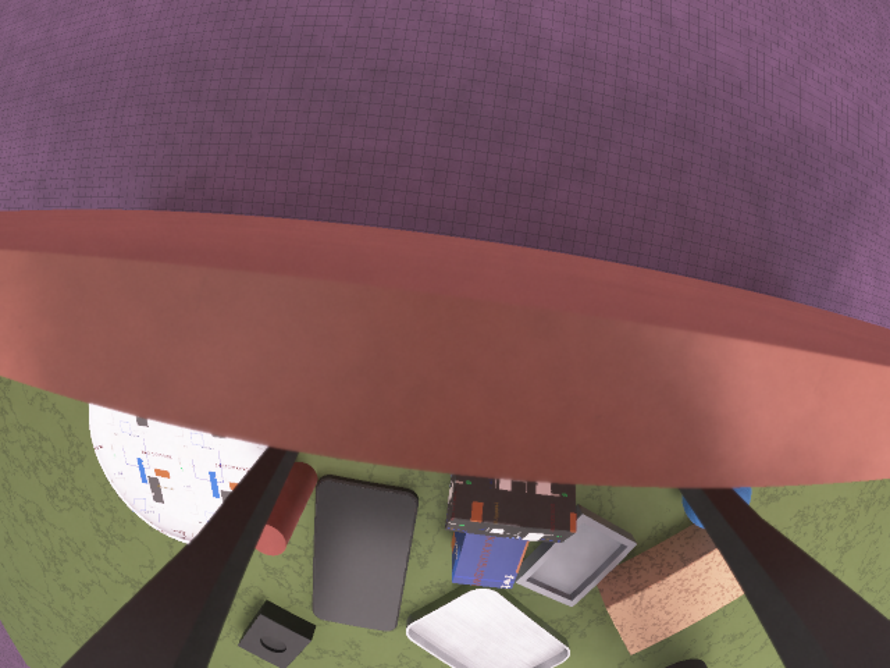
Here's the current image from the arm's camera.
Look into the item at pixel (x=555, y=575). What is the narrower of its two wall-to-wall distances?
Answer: 2 inches
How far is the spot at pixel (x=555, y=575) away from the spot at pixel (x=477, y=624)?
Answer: 3 inches
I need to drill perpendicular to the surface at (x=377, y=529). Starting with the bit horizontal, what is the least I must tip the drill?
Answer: 90 deg
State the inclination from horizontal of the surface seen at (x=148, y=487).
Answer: 0 deg
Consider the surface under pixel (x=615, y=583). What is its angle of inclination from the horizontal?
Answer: 90 deg
